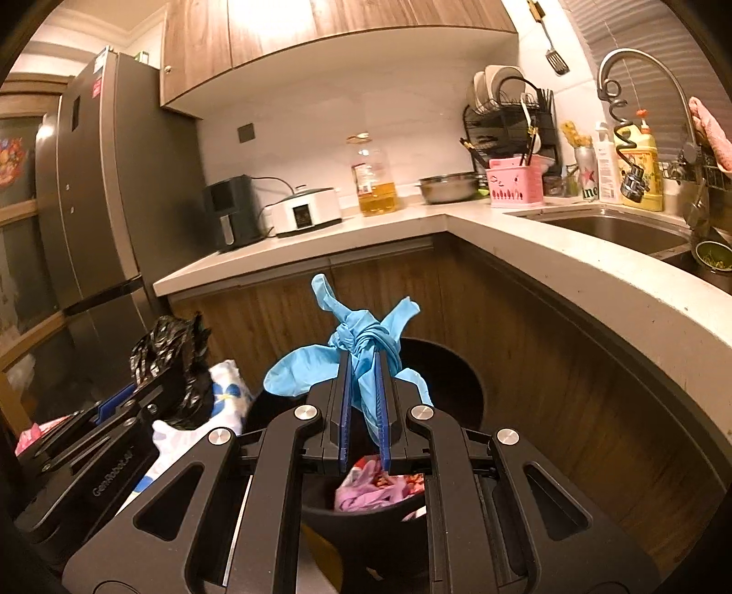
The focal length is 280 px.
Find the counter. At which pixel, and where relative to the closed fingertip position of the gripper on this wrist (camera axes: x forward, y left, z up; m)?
[549, 261], offset (0.133, -0.209, 0.070)

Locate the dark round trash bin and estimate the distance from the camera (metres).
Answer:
(453,389), 0.276 metres

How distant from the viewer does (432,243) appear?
75.7 centimetres

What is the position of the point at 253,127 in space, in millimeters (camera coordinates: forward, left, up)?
(1127, 539, 808)

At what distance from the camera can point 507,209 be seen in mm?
621

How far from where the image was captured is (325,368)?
0.136 m

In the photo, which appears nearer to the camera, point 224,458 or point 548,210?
point 224,458

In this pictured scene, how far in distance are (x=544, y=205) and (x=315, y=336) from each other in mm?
767

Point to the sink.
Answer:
(608, 228)

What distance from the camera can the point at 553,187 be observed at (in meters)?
0.776

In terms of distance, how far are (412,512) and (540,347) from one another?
328 millimetres

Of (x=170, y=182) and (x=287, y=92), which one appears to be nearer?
(x=170, y=182)

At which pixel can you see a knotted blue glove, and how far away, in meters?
(362, 342), 0.134 meters

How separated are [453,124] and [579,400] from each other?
1.288 metres

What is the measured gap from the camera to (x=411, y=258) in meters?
0.772

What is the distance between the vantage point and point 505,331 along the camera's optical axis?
1.636 feet

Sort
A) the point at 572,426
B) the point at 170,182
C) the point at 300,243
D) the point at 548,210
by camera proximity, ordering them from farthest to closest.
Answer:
1. the point at 170,182
2. the point at 300,243
3. the point at 548,210
4. the point at 572,426

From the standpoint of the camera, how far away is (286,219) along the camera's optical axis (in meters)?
0.967

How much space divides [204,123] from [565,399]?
5.665 ft

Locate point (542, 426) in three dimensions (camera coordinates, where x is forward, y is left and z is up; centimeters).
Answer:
(34.7, -29.5, -22.3)

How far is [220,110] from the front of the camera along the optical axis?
3.547 ft
